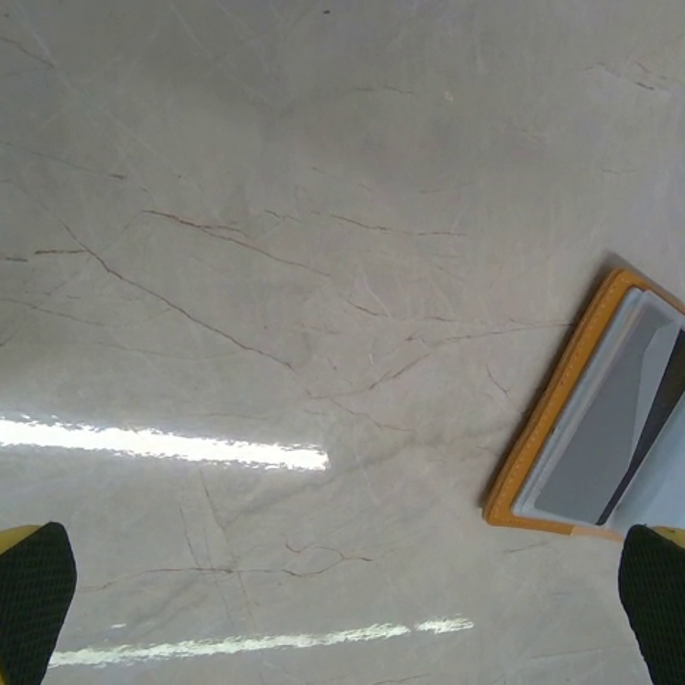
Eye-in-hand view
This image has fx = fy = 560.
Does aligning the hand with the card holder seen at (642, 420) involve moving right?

yes

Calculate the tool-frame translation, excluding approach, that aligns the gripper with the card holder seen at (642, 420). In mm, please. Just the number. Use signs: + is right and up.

(120, -53)

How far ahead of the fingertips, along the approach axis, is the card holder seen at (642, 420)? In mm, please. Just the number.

119

